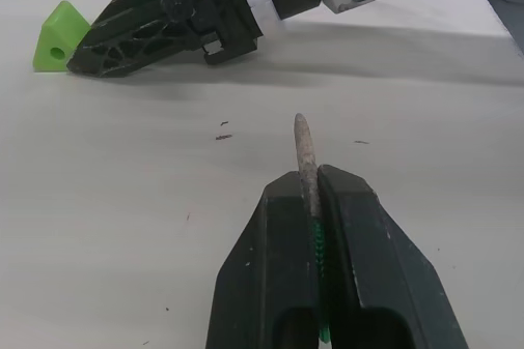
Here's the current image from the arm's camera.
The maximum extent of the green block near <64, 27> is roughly 4.0 centimetres.
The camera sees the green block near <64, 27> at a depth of 21.7 centimetres.
